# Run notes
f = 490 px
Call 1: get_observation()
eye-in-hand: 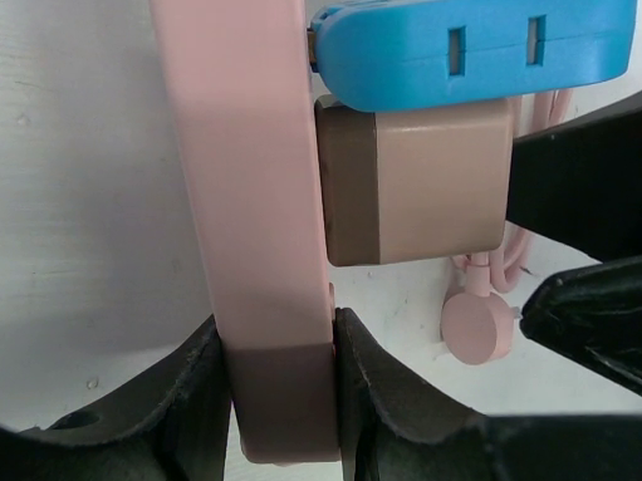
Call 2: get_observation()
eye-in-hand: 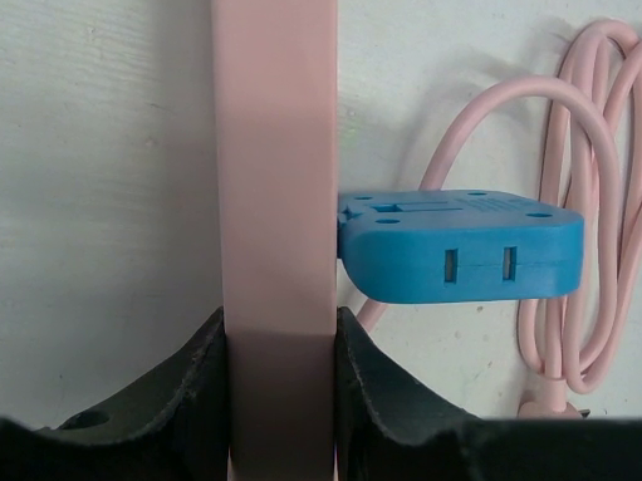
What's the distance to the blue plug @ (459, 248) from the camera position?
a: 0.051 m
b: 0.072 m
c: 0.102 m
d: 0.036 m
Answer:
c
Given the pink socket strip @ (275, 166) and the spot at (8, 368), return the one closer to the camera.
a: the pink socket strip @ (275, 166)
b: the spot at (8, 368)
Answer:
a
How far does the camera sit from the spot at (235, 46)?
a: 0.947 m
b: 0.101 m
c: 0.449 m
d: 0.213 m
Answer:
b
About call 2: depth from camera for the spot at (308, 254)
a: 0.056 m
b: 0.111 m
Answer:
b
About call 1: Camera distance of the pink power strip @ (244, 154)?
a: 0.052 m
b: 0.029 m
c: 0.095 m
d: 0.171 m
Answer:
c
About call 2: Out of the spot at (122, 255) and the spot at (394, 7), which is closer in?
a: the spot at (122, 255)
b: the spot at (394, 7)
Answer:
a
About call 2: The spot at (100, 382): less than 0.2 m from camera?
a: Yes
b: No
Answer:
a
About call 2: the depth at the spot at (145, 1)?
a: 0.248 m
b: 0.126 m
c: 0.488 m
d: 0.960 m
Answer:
b
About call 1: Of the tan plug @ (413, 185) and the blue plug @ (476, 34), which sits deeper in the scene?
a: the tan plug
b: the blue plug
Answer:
a
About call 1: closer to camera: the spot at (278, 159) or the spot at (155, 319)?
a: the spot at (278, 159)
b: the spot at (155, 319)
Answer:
a
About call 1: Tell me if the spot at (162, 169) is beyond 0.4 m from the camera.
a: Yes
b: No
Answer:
b
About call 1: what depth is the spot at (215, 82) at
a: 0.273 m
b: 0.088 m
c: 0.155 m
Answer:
b
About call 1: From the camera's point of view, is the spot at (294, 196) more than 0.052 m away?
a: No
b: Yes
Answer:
b
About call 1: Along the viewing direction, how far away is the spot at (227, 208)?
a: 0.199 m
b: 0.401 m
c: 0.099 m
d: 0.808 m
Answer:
c
